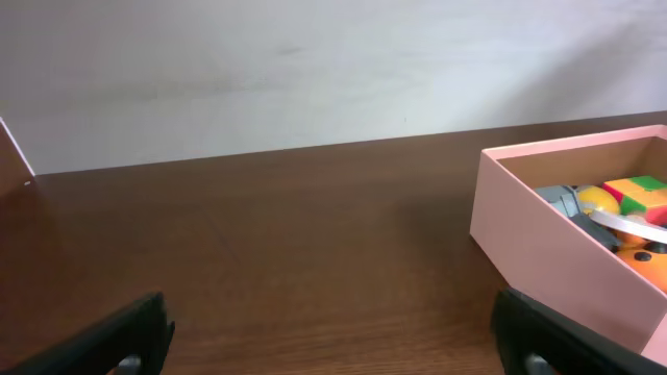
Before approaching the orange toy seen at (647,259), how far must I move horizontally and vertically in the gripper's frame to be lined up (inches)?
8.5 in right, 2.9 in down.
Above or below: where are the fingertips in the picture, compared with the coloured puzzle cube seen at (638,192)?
Below.
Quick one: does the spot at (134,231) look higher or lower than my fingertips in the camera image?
Higher.
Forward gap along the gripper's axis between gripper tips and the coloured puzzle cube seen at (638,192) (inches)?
8.6 in.
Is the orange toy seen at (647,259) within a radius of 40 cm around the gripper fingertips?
Yes.
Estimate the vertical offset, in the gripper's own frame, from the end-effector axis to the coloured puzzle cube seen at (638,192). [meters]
0.073 m down.
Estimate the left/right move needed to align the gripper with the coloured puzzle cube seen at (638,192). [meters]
0.294 m right.
